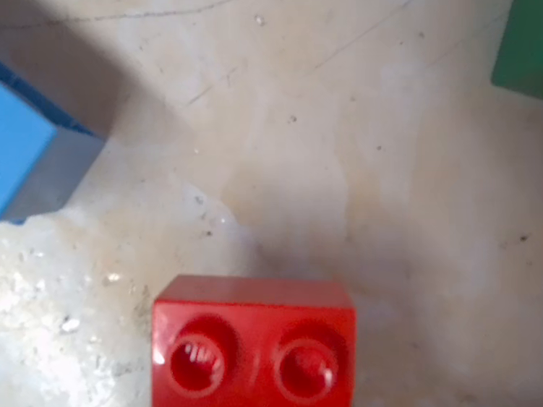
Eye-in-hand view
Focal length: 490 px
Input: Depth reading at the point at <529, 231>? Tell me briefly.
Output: Somewhere near 12.4 cm.
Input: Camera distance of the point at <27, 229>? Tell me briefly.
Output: 11.2 cm from the camera.
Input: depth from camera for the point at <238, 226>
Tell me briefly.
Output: Estimated at 11.7 cm.
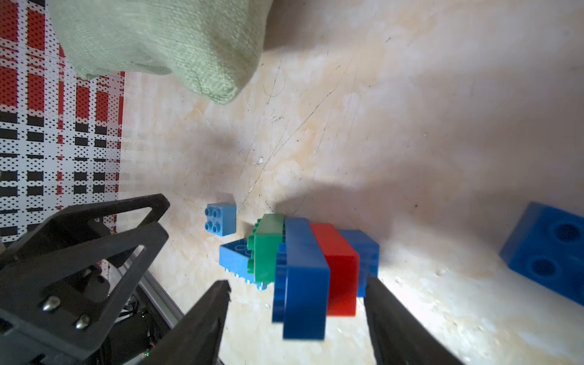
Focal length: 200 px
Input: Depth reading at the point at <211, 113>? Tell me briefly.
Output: Somewhere near 27.6 cm.
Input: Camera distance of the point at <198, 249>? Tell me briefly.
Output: 29.8 cm from the camera.
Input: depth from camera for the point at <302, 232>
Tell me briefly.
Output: Estimated at 13.9 cm.
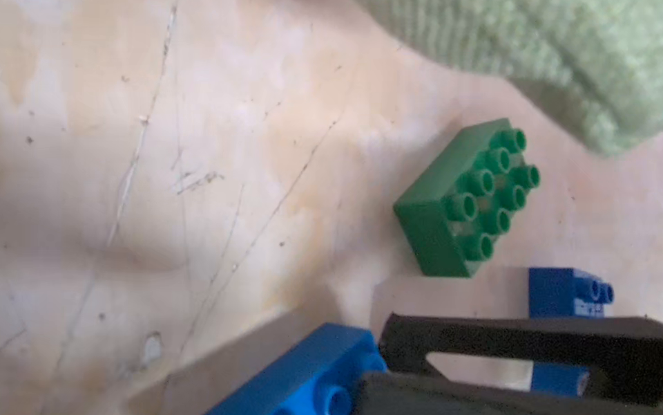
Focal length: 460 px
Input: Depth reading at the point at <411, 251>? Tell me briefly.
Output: Somewhere near 19.4 cm.
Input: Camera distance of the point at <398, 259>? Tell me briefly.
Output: 18.8 cm from the camera.
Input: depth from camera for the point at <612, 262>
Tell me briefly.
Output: Estimated at 33.0 cm.
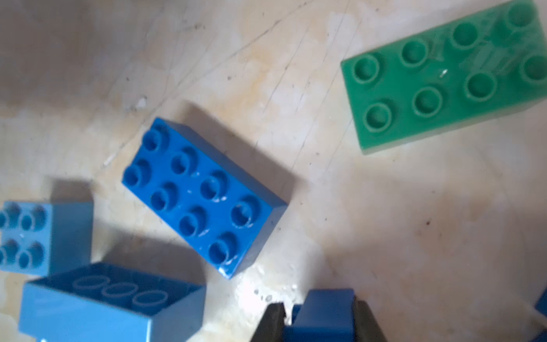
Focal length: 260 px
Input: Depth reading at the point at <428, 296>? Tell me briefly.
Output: Somewhere near 9.5 cm.
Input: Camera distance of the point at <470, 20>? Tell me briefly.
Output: 7.7 cm from the camera.
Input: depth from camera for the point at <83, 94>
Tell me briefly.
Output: Estimated at 16.5 cm.
